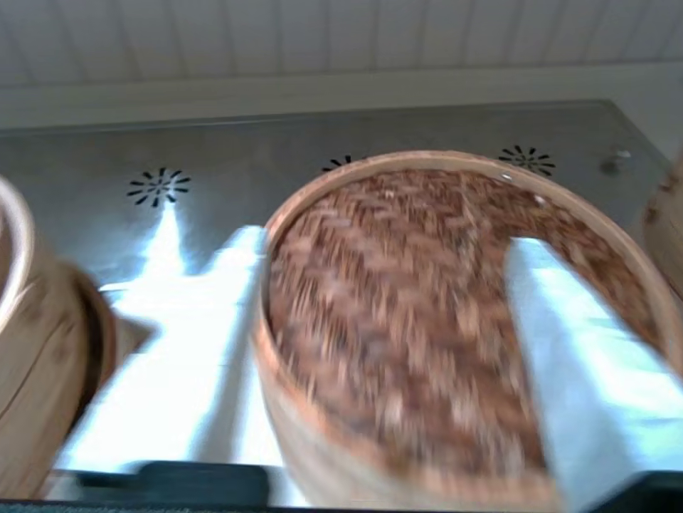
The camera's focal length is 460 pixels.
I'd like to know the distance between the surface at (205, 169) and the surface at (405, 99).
about 329 millimetres
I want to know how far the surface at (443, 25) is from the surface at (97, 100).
about 536 millimetres
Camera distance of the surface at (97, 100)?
about 714 millimetres
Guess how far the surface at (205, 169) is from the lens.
about 643 millimetres
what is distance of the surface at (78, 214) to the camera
about 596 millimetres
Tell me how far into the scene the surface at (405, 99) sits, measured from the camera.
about 732 millimetres
